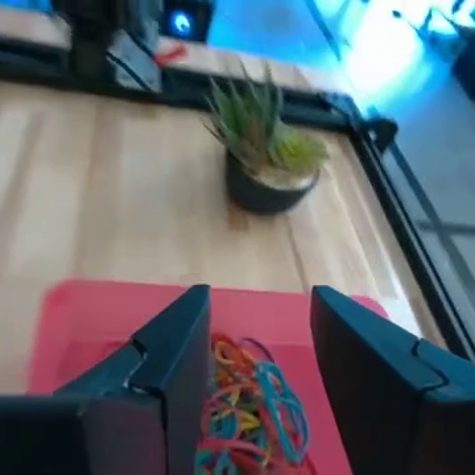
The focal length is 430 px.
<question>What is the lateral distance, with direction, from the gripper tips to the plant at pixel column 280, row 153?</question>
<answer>right by 3.8 cm</answer>
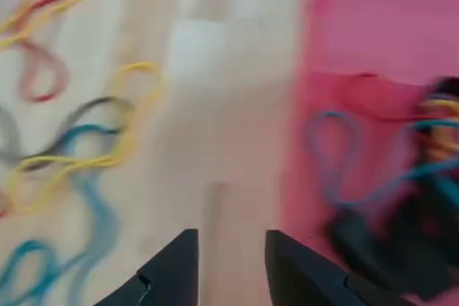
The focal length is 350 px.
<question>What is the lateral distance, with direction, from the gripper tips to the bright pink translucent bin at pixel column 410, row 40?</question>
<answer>right by 12.9 cm</answer>
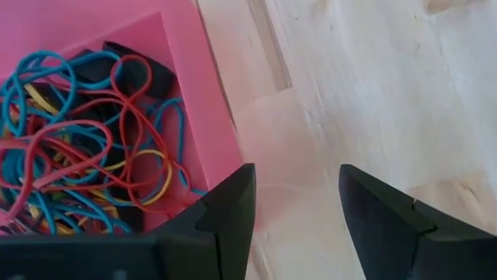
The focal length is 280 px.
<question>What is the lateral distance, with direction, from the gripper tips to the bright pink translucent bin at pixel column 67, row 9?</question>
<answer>left by 15.5 cm</answer>
